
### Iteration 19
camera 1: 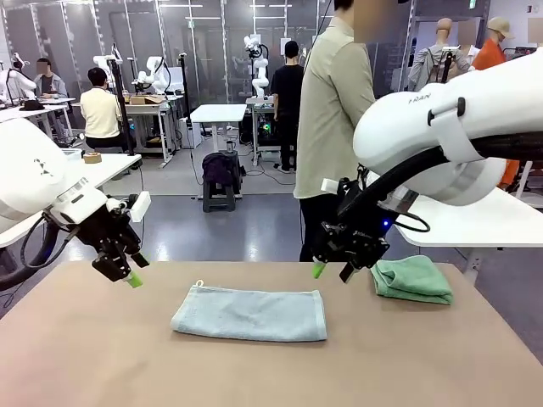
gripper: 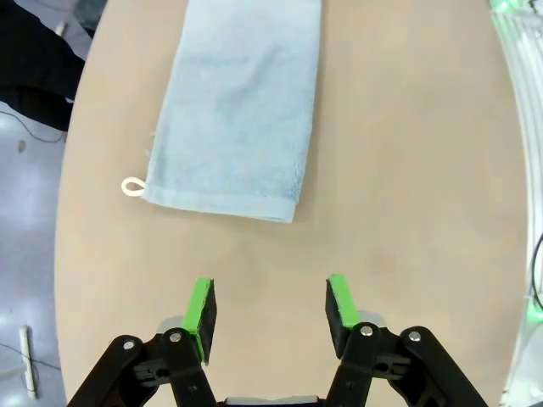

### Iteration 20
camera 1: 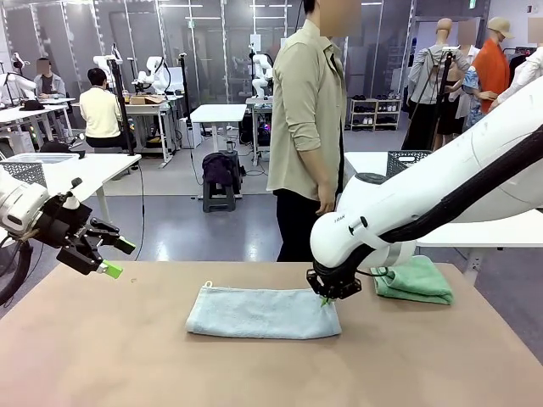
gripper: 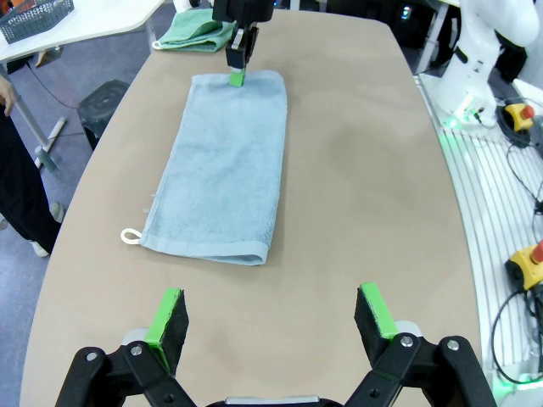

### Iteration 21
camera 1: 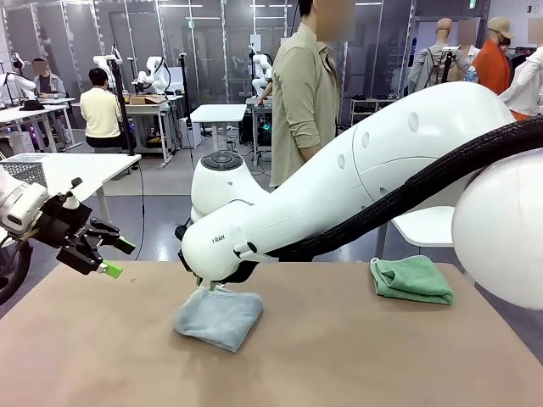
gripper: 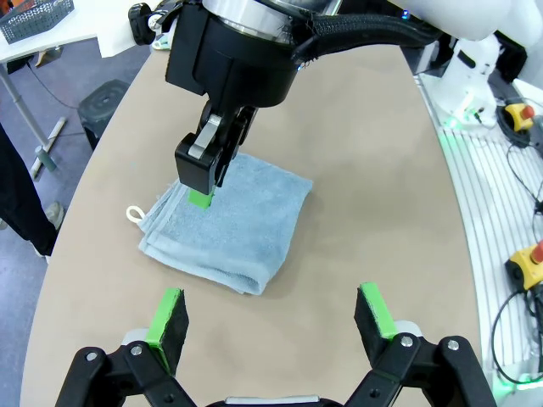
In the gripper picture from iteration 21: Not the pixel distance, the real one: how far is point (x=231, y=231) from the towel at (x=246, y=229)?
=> Point (x=231, y=231) and the towel at (x=246, y=229) are 1.8 centimeters apart.
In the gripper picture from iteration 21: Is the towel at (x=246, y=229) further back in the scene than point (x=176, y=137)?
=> nope
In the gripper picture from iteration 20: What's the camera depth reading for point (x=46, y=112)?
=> Relative to the camera, point (x=46, y=112) sits at a depth of 180.5 centimeters.
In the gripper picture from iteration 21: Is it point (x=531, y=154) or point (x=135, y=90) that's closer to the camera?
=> Of point (x=531, y=154) and point (x=135, y=90), the lower depth value goes to point (x=135, y=90).
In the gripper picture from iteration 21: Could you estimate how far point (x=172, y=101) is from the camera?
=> Point (x=172, y=101) has a depth from the camera of 51.8 centimeters.
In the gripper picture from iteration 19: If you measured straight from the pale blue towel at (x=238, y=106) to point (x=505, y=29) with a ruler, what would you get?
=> The direct distance between the pale blue towel at (x=238, y=106) and point (x=505, y=29) works out to 43.0 centimeters.
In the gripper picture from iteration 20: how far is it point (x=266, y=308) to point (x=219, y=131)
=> The distance of point (x=266, y=308) from point (x=219, y=131) is about 28.6 centimeters.
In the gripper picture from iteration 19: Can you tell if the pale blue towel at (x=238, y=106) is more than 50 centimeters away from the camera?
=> nope
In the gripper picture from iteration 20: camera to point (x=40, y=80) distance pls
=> Point (x=40, y=80) appears at a camera distance of 205.1 centimeters.
